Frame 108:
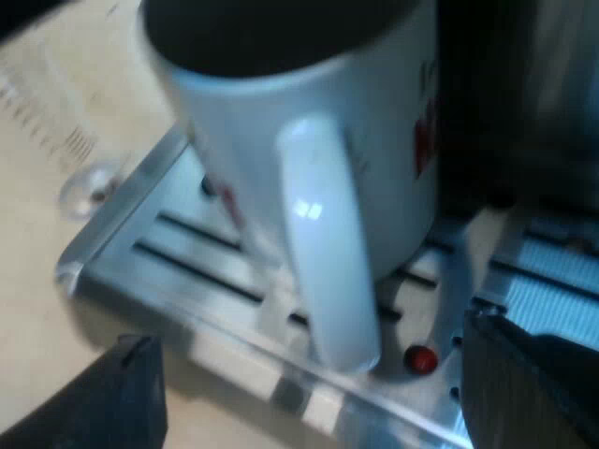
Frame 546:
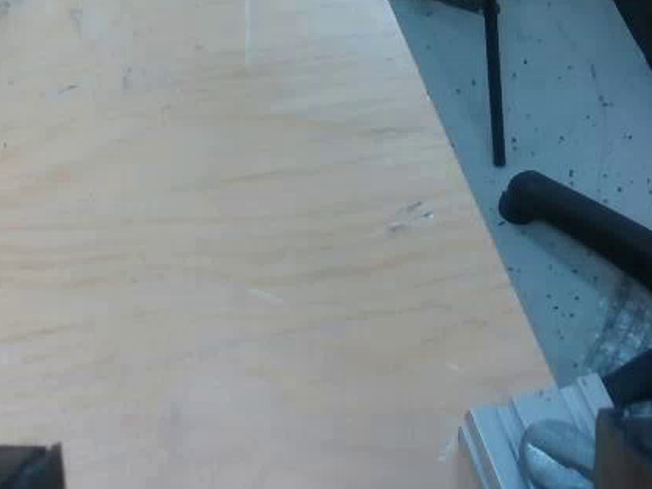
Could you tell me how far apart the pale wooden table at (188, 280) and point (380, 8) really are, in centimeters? approx. 13.7 cm
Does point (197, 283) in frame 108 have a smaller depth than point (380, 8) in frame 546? yes
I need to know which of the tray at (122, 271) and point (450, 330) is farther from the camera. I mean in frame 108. the tray at (122, 271)
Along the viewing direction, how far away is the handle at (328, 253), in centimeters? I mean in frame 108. approx. 12.4 cm
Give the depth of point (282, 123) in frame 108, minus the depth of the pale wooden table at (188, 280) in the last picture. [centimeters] -17.1 cm
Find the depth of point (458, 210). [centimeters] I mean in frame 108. approx. 21.4 cm
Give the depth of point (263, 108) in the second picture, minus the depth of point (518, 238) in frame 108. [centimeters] 14.1 cm
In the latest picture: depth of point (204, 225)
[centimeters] approx. 31.7 cm
